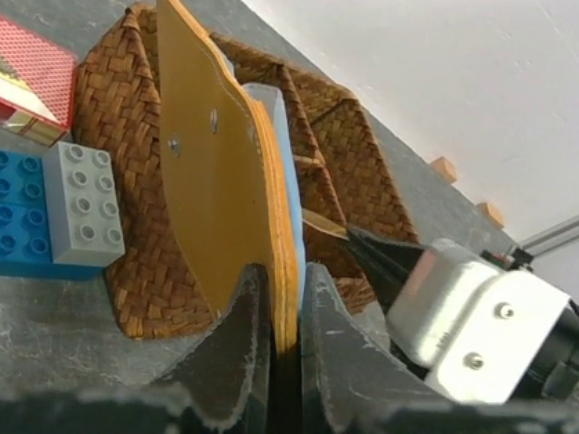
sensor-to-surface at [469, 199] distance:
37.3 in
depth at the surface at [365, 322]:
21.1 in
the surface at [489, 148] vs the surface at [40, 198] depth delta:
21.6 in
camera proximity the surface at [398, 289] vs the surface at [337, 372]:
the surface at [337, 372]
